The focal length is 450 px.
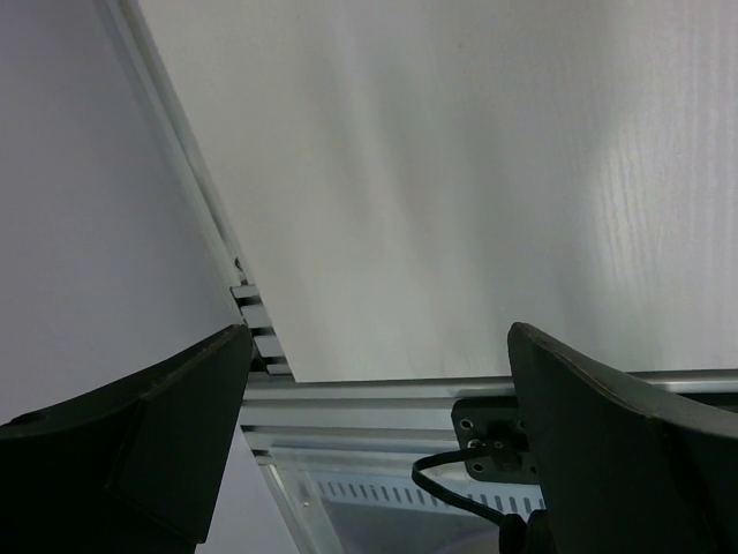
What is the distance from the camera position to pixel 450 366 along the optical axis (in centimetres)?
31.1

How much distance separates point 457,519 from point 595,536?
13.00 inches

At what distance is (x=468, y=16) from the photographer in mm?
216

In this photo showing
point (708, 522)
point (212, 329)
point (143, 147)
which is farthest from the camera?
point (212, 329)

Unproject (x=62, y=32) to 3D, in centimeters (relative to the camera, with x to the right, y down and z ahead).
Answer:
(-21.4, -16.8, 30.6)

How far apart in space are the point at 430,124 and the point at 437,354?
152mm

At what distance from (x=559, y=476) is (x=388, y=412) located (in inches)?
10.11

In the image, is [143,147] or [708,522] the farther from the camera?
[143,147]

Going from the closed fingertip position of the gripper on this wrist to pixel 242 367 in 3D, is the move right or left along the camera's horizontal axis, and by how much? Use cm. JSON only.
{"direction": "left", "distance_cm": 4.4}

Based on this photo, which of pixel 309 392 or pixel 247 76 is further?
pixel 309 392

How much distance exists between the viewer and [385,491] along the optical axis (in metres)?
0.389

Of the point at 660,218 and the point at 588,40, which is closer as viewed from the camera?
the point at 588,40

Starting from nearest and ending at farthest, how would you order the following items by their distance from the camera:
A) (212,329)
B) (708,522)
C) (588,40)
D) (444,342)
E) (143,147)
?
(708,522) < (588,40) < (444,342) < (143,147) < (212,329)

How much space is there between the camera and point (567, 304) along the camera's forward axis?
262mm

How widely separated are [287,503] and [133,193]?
32.6 cm

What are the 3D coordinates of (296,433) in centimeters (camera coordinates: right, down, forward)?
(-6.9, 13.8, 40.0)

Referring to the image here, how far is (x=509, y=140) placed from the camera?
234 millimetres

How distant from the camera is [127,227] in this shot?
13.25 inches

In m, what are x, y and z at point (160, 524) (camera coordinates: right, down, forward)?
(-0.046, 0.053, 0.095)

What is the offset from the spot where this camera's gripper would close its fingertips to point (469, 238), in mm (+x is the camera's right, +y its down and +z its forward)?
(55, -42, 116)

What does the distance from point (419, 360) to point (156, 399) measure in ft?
0.784

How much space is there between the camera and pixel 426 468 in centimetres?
31.7

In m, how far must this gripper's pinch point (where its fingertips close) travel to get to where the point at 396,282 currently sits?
0.149

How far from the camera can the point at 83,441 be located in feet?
0.241

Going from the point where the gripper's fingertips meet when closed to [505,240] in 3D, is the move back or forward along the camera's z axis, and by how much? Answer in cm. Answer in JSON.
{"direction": "forward", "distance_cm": 10.9}

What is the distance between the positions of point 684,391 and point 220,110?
1.081ft

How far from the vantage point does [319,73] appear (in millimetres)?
254
